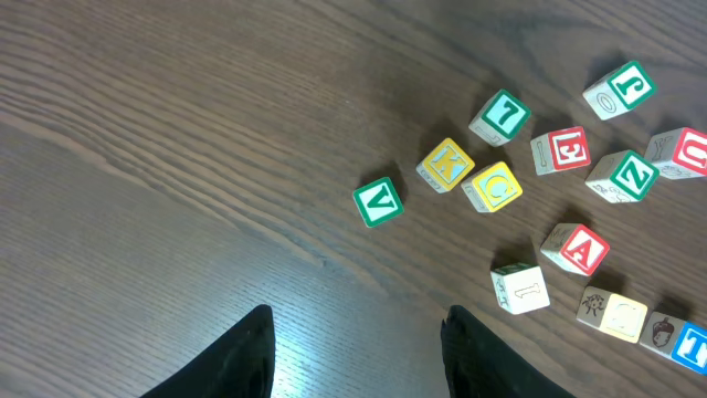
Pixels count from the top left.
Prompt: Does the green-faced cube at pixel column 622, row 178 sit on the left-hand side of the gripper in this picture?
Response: no

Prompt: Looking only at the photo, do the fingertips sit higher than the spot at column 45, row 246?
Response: no

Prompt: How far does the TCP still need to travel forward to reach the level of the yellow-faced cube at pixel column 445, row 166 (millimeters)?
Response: about 184 mm

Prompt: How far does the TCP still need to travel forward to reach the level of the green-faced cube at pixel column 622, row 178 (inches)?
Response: about 7.1 in

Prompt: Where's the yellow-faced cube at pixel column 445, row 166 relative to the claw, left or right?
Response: right

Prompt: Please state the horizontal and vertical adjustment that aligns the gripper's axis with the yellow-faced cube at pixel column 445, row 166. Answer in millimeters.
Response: right: 68 mm / down: 25 mm

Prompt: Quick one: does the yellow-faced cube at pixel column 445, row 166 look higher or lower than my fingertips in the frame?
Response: higher

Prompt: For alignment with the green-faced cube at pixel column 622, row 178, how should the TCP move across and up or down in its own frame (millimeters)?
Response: right: 204 mm / down: 33 mm

